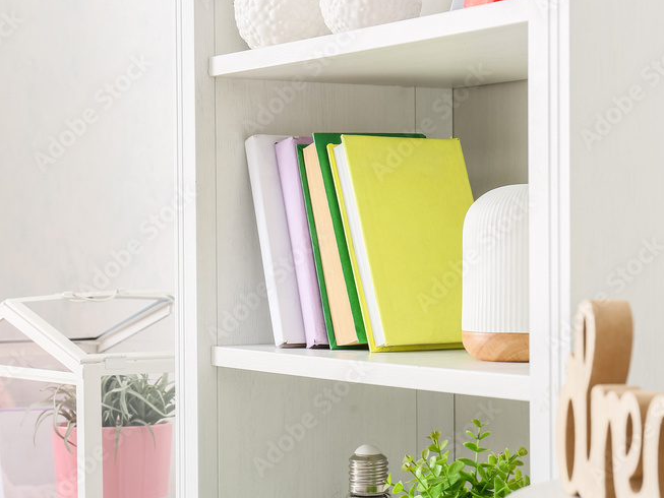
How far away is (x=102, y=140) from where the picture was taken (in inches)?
89.9

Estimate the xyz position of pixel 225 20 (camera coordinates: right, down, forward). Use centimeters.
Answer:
(-14, -29, 131)

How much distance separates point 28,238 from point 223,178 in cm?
132

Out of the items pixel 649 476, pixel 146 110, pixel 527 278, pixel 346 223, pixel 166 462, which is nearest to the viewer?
pixel 649 476

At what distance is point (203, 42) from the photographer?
1282 mm

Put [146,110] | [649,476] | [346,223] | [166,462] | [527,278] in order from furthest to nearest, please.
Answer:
[146,110]
[166,462]
[346,223]
[527,278]
[649,476]

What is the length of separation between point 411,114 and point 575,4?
61 centimetres

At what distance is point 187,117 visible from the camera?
128 cm

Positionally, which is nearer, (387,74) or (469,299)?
(469,299)

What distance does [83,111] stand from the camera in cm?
234

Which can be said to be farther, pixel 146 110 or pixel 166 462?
pixel 146 110

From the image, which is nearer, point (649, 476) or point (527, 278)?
point (649, 476)

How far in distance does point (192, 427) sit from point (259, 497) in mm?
131

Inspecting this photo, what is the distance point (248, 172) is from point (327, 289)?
0.20m

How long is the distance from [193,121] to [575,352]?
719 millimetres

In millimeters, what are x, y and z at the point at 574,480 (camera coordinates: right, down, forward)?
(158, 151, 647)

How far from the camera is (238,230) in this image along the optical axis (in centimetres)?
130

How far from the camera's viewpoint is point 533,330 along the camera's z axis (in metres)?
0.85

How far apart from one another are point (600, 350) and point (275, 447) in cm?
73

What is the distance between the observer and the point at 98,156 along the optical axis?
7.52ft

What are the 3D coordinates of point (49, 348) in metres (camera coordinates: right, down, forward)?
(-0.43, 0.15, 1.56)

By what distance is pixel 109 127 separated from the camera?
2.26 meters

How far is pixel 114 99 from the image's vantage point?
2254 millimetres
